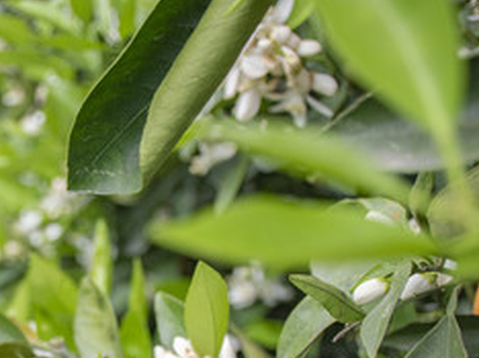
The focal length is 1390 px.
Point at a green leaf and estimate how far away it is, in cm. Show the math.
Position in the image: (287, 234)
Endpoints: (152, 230), (428, 240)
Span in the image = √((428 - 152)² + (240 - 230)²) = 276 px
Real span ≈ 6.0 cm
Depth = focal length × real span / span in the image = 1390 × 6.0 / 276 = 30.2 cm
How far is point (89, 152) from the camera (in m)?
0.458
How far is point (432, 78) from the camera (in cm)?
31.3
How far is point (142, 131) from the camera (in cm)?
45.8
